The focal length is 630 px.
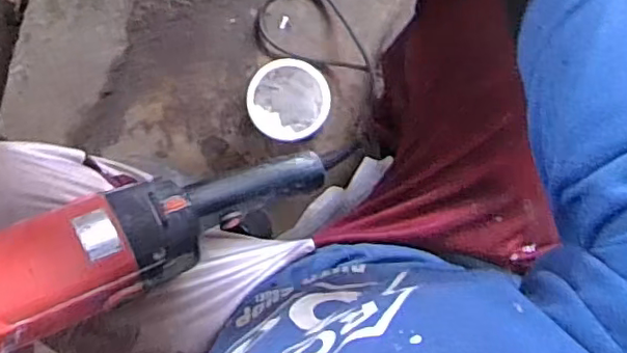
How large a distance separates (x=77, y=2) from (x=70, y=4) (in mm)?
10

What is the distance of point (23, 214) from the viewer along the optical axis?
493 mm

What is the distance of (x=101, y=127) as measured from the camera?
2.953 feet

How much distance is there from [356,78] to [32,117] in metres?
0.466

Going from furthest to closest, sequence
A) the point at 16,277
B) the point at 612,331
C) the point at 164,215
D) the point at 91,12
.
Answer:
the point at 91,12, the point at 164,215, the point at 16,277, the point at 612,331

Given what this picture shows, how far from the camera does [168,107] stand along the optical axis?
892 mm

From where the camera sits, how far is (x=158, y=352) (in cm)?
52.0

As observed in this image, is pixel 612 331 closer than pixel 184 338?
Yes

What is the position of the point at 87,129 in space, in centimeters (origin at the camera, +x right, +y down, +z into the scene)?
(-32.3, -6.8, 90.0)

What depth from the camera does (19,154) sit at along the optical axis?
523mm

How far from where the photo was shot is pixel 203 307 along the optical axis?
53.2 centimetres

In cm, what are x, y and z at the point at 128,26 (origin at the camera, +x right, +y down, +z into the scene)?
(-26.1, -21.2, 88.7)

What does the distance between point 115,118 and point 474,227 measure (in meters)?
0.578

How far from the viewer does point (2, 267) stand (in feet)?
1.366

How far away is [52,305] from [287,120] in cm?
48.5

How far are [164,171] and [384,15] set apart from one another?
0.378 metres

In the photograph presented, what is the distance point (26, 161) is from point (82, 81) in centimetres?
40.3

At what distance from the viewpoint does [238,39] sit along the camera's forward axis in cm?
88.5

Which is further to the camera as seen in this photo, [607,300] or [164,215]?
[164,215]

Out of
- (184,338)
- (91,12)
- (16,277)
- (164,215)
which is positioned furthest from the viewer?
(91,12)

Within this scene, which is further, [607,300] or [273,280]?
[273,280]

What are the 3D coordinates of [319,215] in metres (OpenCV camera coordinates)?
(0.006, 0.043, 0.688)

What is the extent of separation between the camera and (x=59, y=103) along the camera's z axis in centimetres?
89.8
